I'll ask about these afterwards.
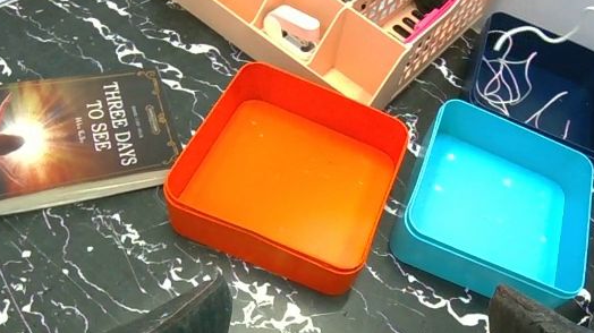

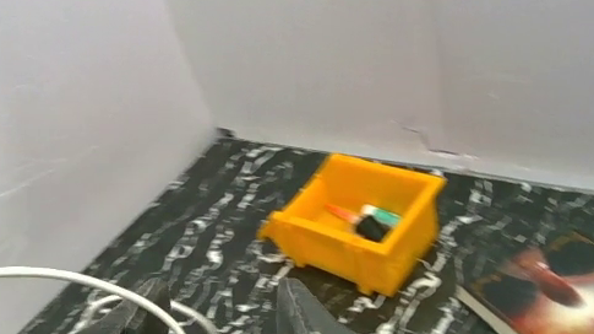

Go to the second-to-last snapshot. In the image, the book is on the left.
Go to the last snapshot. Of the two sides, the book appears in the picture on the right.
